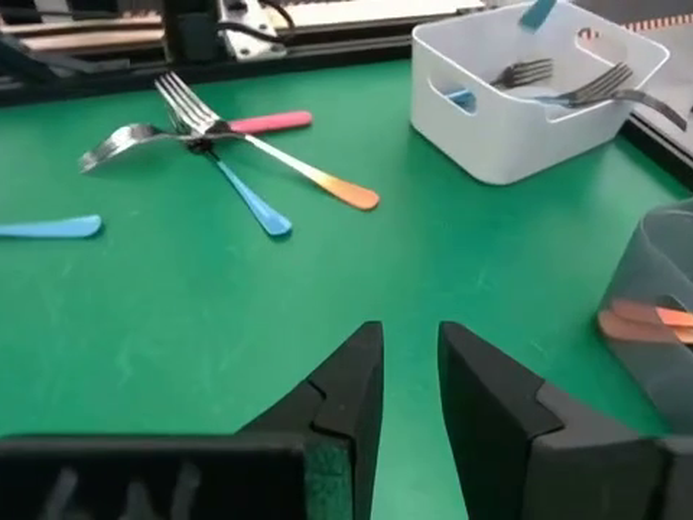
Out of point (x=173, y=386) and point (x=44, y=123), which one is the farther away?
=> Point (x=44, y=123) is farther.
Where along the depth axis is point (x=119, y=288), counting from the camera?
=> 30.0cm, roughly.
From the camera, how far is point (x=601, y=366)?
=> The camera is 27.2cm from point (x=601, y=366).
Ranking point (x=417, y=253) and point (x=207, y=91) by distance from the camera, which comes out farther?
=> Point (x=207, y=91) is the farther one.
What distance is point (x=238, y=334) from the camera at?
=> Maybe 28.0cm.
Not the pixel distance, the real one: how far is point (x=207, y=91) from point (x=119, y=288)?
=> My estimate is 24.9cm.
Kindly provide the distance between point (x=417, y=253) and point (x=173, y=386).
=> Around 17.7cm, point to point.
What is the true 3D distance from point (x=601, y=366) to point (x=44, y=123)?
=> It's about 47.7cm.
